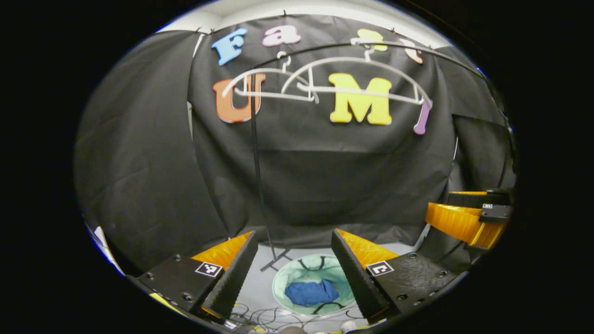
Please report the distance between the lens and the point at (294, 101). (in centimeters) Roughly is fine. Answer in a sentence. The point at (294, 101) sits 64cm from the camera.
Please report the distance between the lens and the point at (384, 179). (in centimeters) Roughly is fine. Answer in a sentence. The point at (384, 179) sits 72cm from the camera.
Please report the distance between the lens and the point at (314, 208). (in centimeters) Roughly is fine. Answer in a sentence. The point at (314, 208) sits 82cm from the camera.
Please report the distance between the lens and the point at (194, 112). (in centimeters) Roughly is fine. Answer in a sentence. The point at (194, 112) sits 64cm from the camera.
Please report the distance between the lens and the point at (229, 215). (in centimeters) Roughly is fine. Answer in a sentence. The point at (229, 215) sits 93cm from the camera.
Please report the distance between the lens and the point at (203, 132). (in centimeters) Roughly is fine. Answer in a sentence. The point at (203, 132) sits 71cm from the camera.
